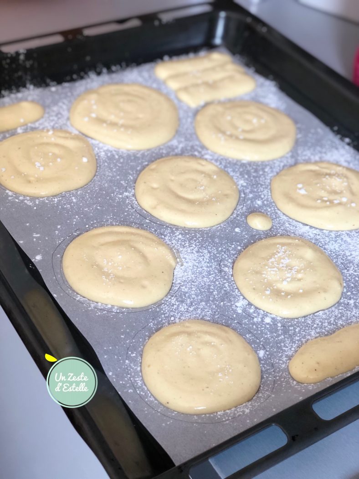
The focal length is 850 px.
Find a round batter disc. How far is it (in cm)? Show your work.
Pixel: (200, 367)
Edges: (142, 358), (259, 376)
Apparent size = sqrt((259 - 142)^2 + (376 - 358)^2) = 118 px
Real size: about 7.8 cm
Depth = focal length * real size / apparent size = 850 * 7.8 / 118 = 56.2 cm
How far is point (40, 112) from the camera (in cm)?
73.7
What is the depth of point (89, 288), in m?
0.599
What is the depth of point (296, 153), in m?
0.743
